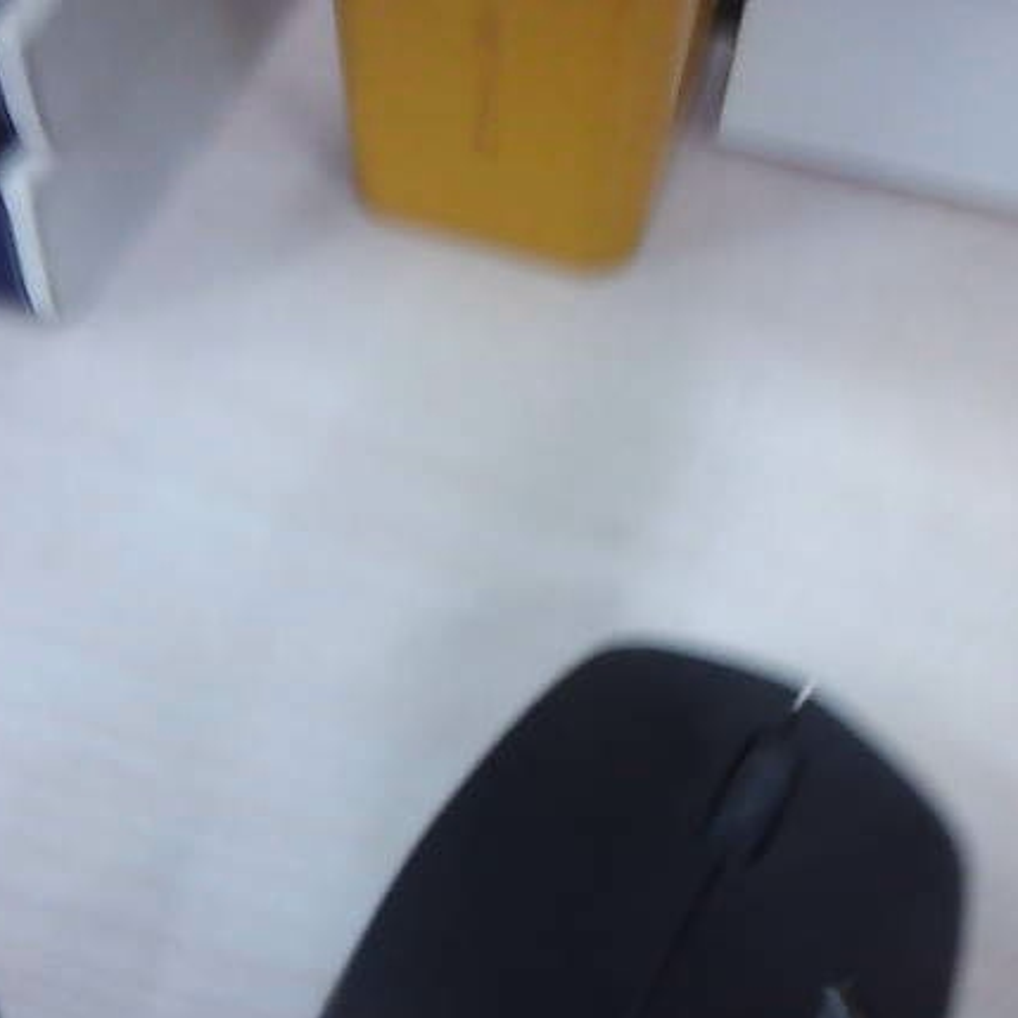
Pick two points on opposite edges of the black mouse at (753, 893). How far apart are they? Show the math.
Actual size ≈ 6.9 cm
Edges: (387, 893), (959, 893)
Size in pixels = 959 - 387 = 572 px
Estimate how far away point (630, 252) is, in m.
0.21
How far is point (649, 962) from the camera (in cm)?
11.4
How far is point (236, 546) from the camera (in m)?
0.17
